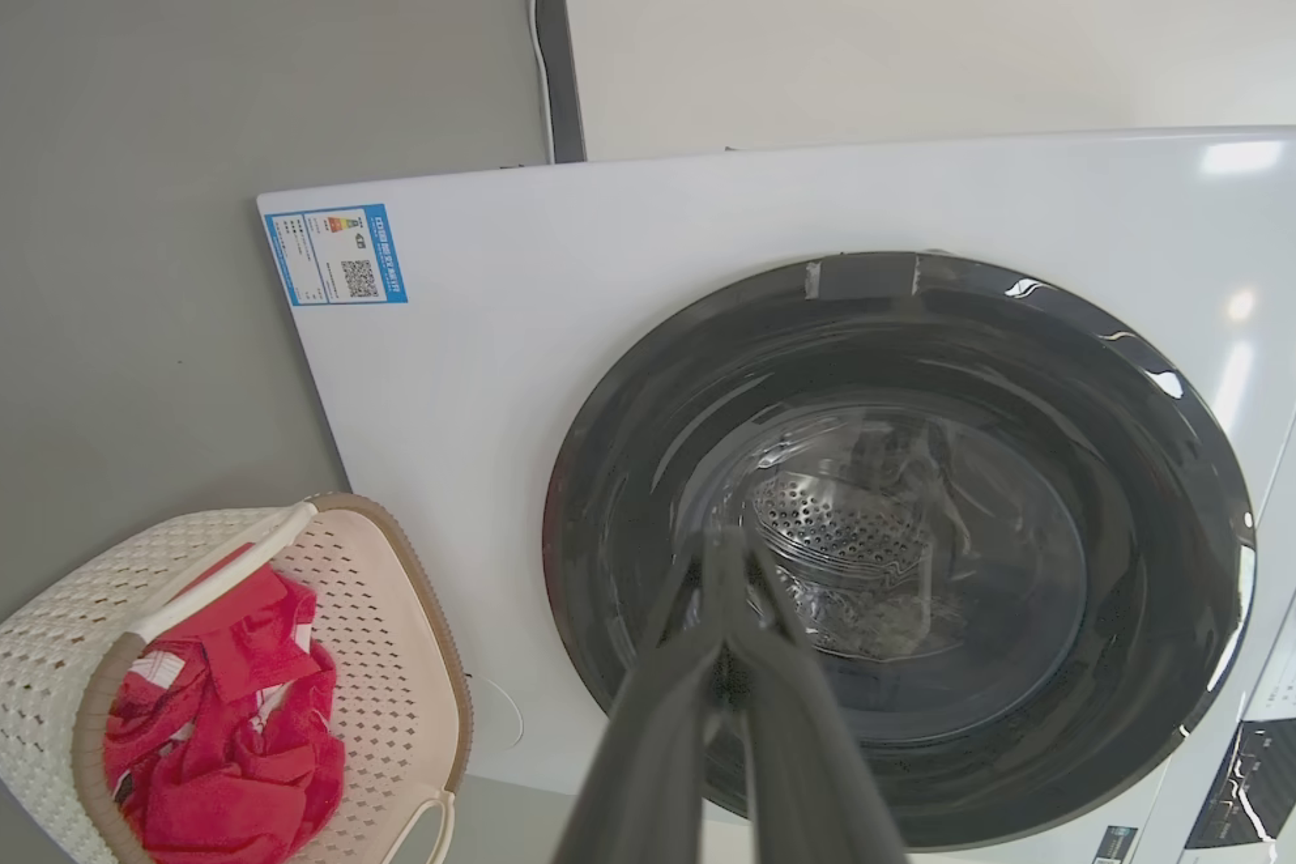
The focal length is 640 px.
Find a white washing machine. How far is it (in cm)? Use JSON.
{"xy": [1078, 381], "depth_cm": 40.0}
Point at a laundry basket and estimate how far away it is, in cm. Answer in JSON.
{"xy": [50, 664], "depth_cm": 30.6}
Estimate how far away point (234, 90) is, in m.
0.49
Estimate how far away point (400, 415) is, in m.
0.56
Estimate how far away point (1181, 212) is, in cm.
37.3
